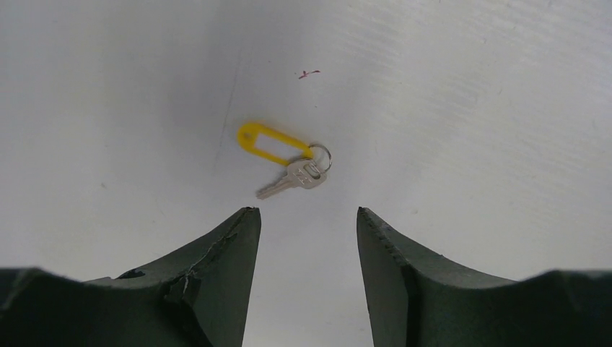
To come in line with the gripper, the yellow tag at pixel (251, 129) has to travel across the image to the right.
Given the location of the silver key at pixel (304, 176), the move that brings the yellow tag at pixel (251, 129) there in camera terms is 1.3 inches right, 1.1 inches down and 0.7 inches forward.
